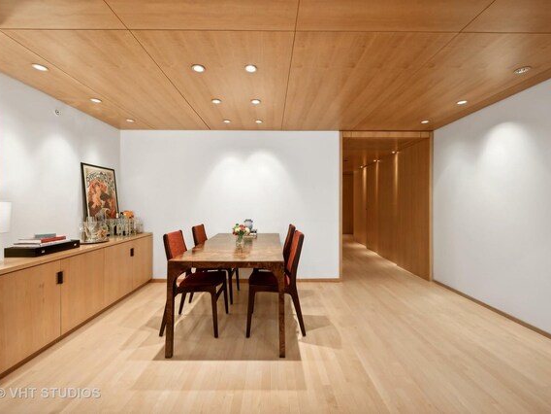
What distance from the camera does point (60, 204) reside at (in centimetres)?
317

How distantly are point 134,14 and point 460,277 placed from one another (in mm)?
4682

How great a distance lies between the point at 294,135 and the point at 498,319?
360cm

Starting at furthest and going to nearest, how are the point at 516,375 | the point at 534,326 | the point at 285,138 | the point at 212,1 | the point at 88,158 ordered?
1. the point at 285,138
2. the point at 88,158
3. the point at 534,326
4. the point at 516,375
5. the point at 212,1

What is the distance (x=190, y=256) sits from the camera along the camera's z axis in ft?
8.07

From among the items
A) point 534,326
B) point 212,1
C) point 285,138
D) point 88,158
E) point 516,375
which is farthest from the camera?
point 285,138

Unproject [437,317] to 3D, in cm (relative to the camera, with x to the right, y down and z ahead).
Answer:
(185, 126, 310)

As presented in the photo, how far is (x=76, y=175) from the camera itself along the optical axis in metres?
3.43

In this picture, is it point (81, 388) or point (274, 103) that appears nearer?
point (81, 388)

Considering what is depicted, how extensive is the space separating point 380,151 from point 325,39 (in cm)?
423

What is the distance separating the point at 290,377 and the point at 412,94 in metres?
3.01

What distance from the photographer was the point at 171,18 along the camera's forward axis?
68.7 inches

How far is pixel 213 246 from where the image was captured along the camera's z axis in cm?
305

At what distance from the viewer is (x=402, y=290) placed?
4.05 meters

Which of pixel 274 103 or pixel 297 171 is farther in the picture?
pixel 297 171

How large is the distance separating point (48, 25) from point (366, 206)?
7442 mm

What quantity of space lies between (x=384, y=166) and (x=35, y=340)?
6490 mm

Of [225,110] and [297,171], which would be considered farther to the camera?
[297,171]

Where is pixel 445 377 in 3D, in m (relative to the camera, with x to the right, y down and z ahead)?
(1.26, 1.26, 2.02)

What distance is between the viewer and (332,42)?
6.53 feet

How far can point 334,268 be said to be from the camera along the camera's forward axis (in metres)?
4.52

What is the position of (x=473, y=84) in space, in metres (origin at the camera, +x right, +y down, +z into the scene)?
(1.98, -1.23, 2.72)

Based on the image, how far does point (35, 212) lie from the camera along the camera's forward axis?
111 inches
